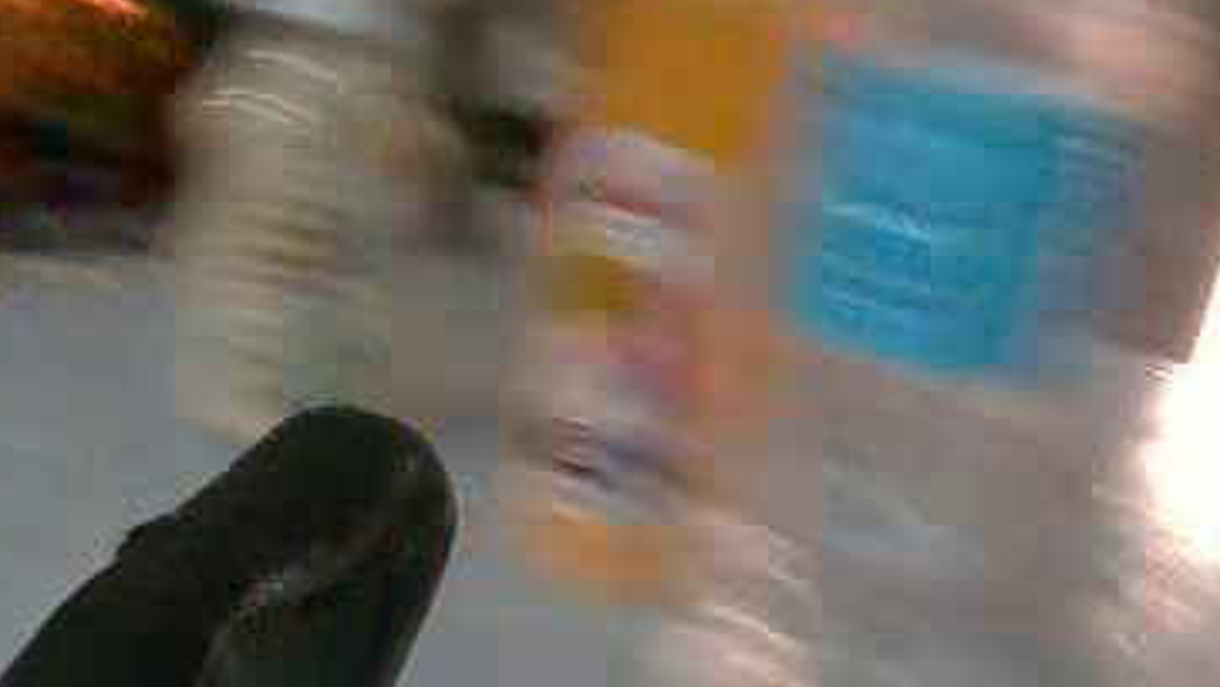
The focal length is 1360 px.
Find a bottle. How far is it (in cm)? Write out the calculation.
Pixel: (1019, 42)
Opposite edges: (802, 174), (1110, 249)
Size in pixels = sqrt((1110 - 802)^2 + (249 - 174)^2) = 317 px
Actual size ≈ 5.9 cm
Distance from the camera = focal length * actual size / size in pixels = 1360 * 5.9 / 317 = 25.3 cm
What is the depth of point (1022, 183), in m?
0.231
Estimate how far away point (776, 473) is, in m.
0.280
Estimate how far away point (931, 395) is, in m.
0.248
